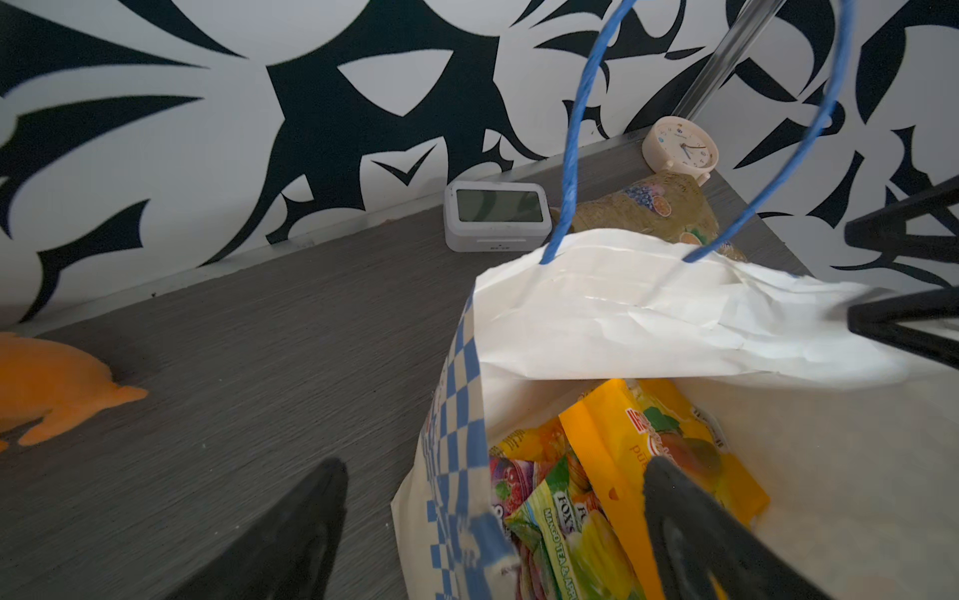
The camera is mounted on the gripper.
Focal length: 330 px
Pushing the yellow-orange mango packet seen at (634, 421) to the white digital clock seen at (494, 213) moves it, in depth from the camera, farther
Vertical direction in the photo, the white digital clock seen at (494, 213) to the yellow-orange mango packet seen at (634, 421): down.
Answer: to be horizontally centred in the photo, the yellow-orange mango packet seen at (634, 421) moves left.
